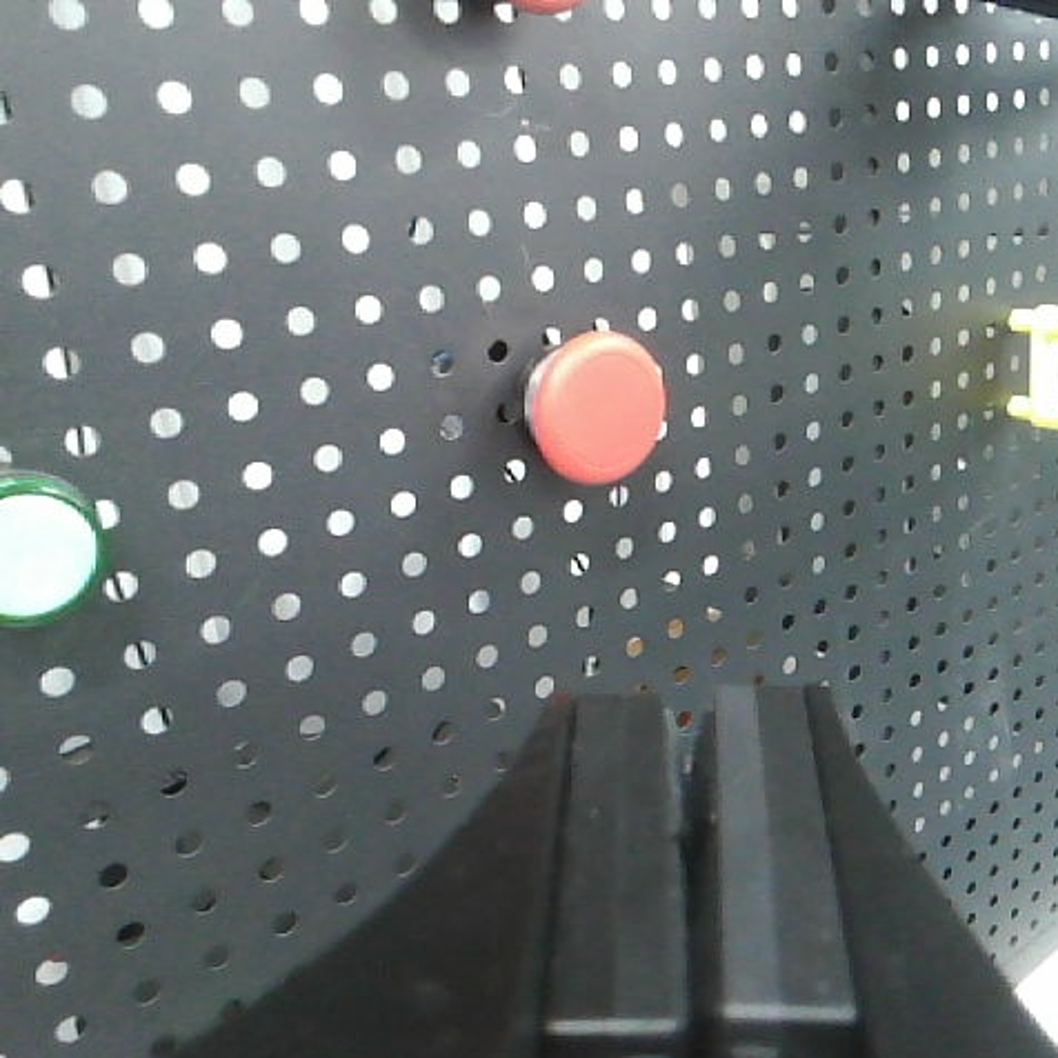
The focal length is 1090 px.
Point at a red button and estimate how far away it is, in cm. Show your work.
Location: (594, 405)
Opposite edges: (567, 344), (631, 472)
Size in the image = sqrt((631 - 567)^2 + (472 - 344)^2) = 143 px
True size ≈ 3.6 cm
Depth = focal length * true size / size in the image = 1090 * 3.6 / 143 = 27.4 cm
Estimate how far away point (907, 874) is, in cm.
8.4
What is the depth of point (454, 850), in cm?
8.3
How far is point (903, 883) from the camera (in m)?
0.083
